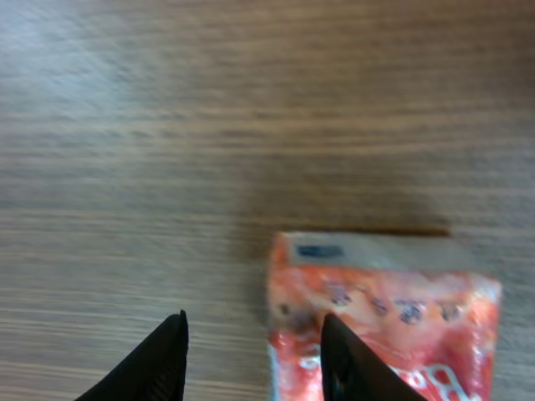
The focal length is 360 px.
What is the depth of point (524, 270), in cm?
10.3
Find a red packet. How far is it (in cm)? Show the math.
Position in the image: (392, 282)
Endpoints: (270, 316), (497, 316)
Size in pixels = 497 − 270 = 227 px
Physical size ≈ 5.5 cm
Depth = focal length × physical size ÷ size in pixels = 360 × 5.5 ÷ 227 = 8.7 cm
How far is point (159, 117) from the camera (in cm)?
10.6
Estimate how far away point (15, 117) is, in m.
0.113
